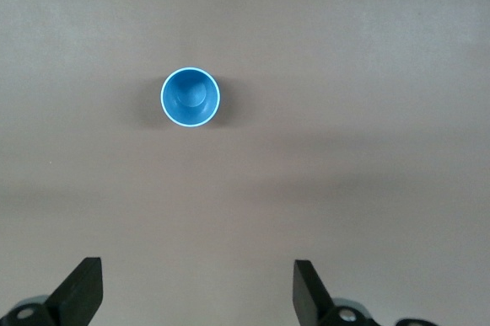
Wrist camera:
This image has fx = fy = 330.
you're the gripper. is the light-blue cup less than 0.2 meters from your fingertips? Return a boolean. false
